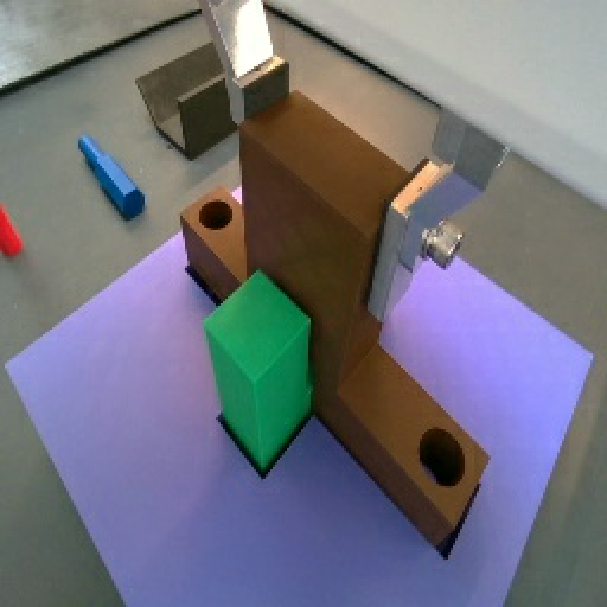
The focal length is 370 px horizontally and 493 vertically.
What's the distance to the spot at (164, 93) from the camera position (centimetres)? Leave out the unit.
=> 40.2
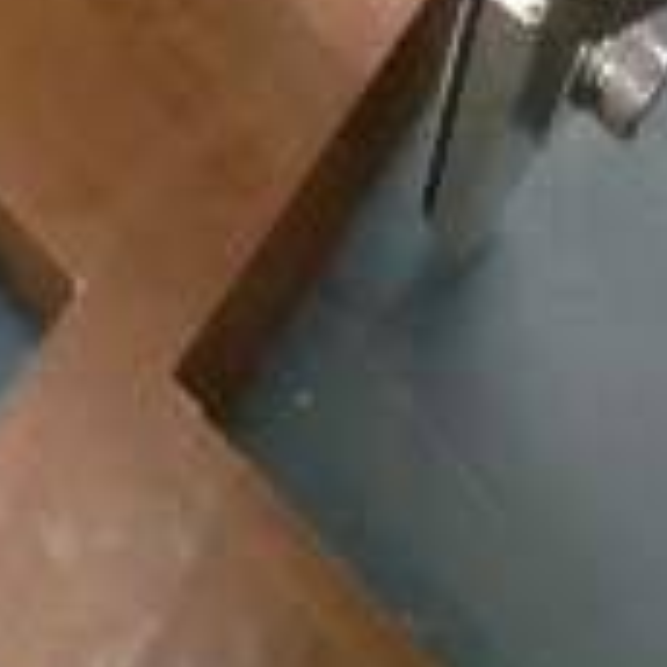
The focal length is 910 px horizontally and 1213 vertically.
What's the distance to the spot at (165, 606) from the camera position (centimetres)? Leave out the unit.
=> 9.5
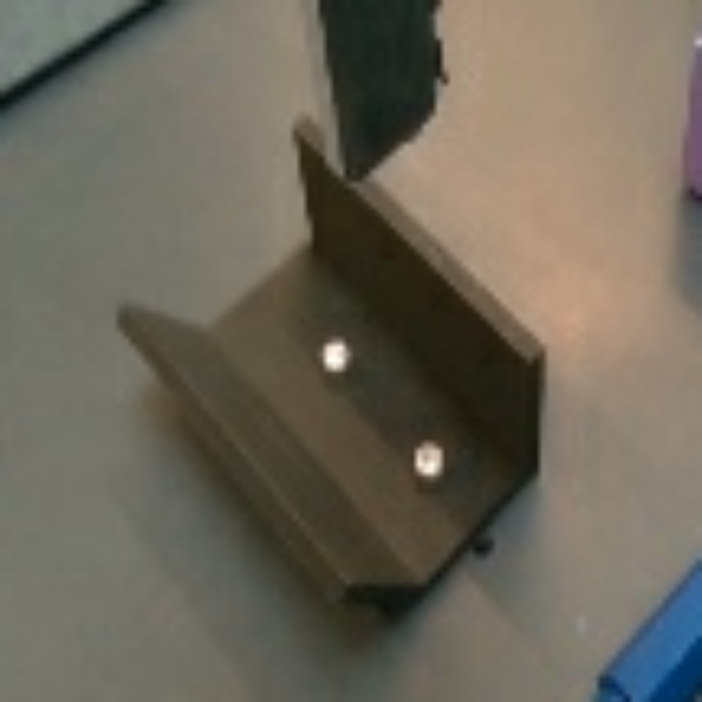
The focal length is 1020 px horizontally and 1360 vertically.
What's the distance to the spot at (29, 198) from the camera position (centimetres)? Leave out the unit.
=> 45.4
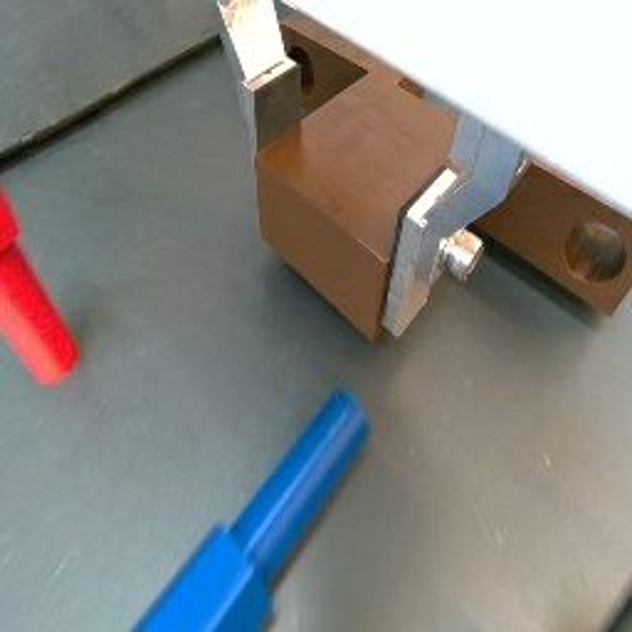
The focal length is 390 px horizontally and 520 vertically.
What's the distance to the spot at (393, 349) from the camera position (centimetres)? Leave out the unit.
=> 14.7
